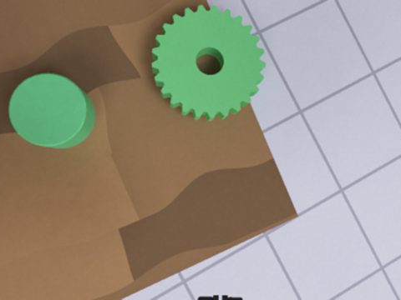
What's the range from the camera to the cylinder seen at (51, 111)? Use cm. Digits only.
17.6
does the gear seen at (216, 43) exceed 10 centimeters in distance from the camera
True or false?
true
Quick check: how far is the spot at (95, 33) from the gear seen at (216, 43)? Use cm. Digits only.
6.6
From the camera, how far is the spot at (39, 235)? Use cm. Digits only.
19.5
